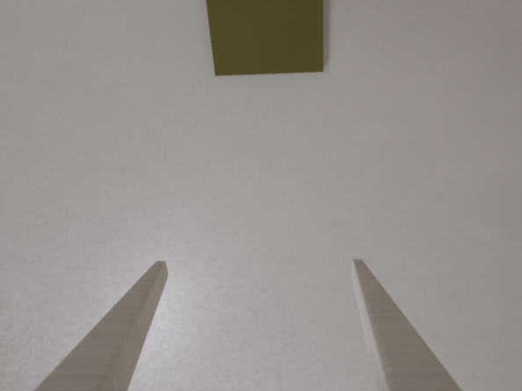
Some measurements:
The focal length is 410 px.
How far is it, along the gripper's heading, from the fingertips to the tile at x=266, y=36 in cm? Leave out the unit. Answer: 23.2
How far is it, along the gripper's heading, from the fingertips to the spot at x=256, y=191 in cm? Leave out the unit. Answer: 23.9
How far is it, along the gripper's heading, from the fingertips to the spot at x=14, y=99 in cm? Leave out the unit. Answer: 24.9
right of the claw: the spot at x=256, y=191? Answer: Nope
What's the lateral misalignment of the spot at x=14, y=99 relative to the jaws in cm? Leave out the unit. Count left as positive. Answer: 23.5
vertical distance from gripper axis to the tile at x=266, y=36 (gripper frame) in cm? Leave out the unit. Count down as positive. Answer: -5.2
